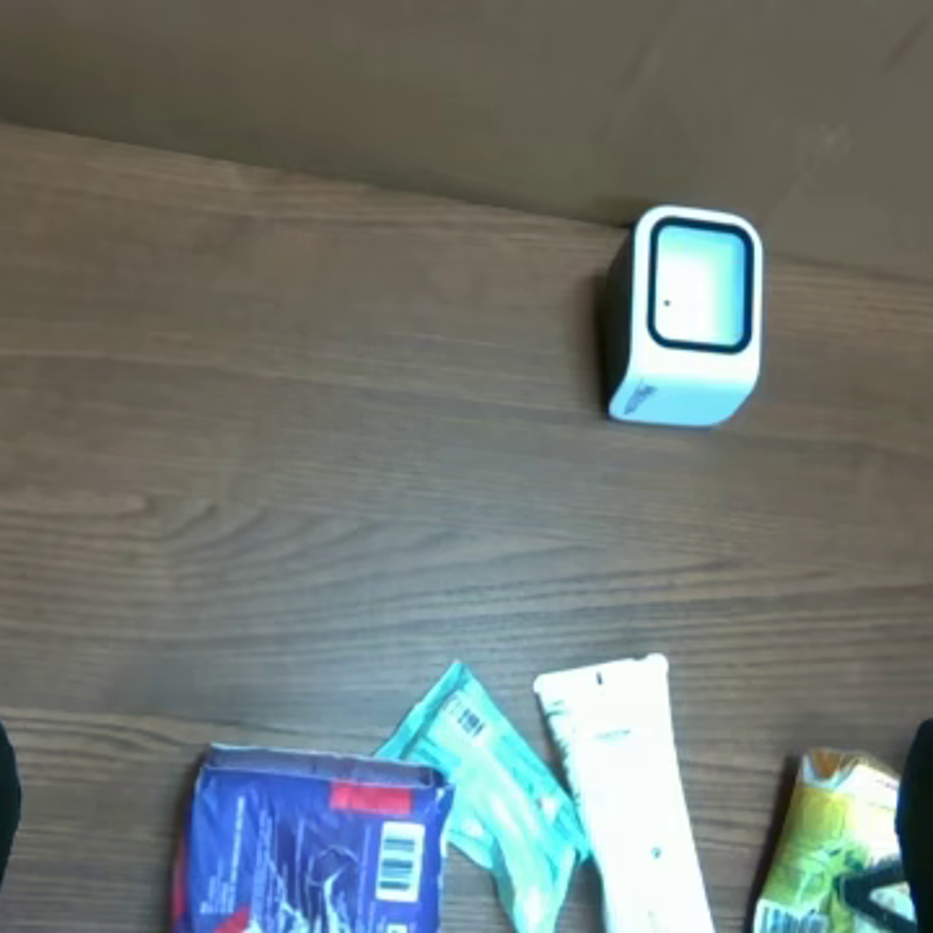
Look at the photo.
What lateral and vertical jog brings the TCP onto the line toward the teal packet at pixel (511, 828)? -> right by 3.5 cm and down by 28.5 cm
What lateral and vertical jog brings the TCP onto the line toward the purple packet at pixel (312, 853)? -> left by 5.9 cm and down by 25.0 cm
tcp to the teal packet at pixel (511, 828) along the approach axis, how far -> about 23.7 cm
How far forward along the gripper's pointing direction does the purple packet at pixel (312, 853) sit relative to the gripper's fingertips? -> about 19.2 cm
